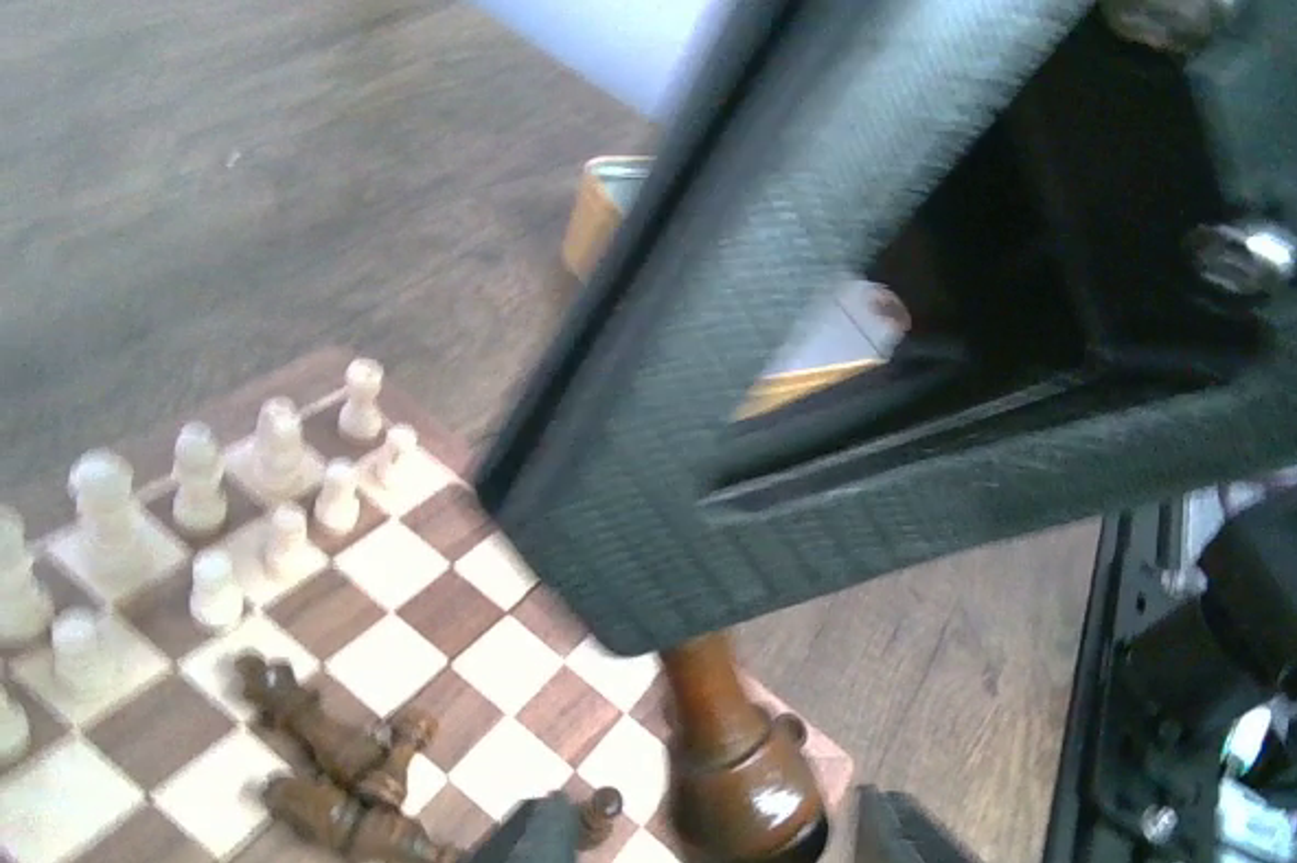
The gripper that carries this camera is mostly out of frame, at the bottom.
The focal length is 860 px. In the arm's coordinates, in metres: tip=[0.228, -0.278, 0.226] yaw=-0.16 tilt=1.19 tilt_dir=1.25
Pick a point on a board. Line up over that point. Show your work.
Board: at (143, 855)
Going straight down, the gripper lands at: (715, 845)
Error right in the image: about -0.097 m
Error up in the image: about 0.052 m
Image right, in the arm's axes = (cos(yaw), sin(yaw)) = (cos(-0.16), sin(-0.16)) = (0.987, -0.159)
Image up, in the arm's axes = (-sin(yaw), cos(yaw)) = (0.159, 0.987)
Move = error right * image right + error up * image up = -0.097 * (0.987, -0.159) + 0.052 * (0.159, 0.987) = (-0.087, 0.067) m
New position = tip + move = (0.228, -0.278) + (-0.087, 0.067) = (0.141, -0.211) m
Distance to move = sqrt((-0.087)^2 + 0.067^2) = 0.110 m
Already lined up (within 0.02 m)? 0.110 >= 0.02, so no
